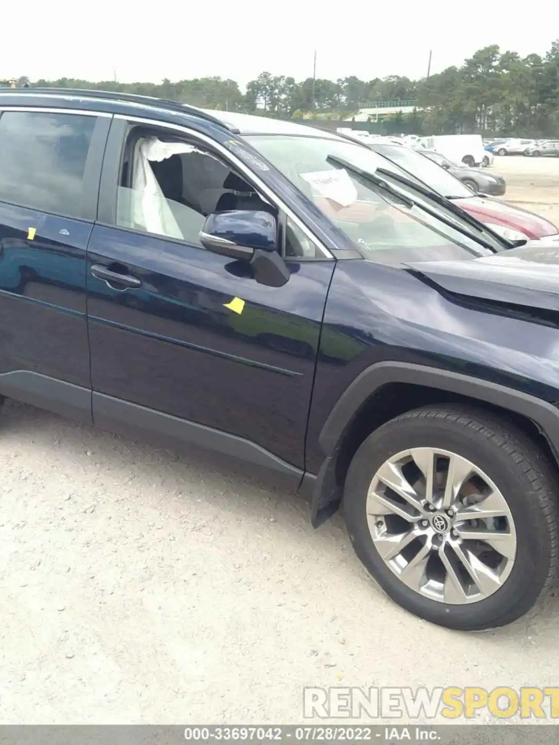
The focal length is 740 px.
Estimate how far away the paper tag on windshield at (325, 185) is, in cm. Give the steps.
Edge pixels: (302, 178), (351, 178)
True size ≈ 21.8 cm
Size in pixels = 351 - 302 = 49 px
Distance = focal length × true size / size in pixels = 740 × 21.8 / 49 = 329.2 cm
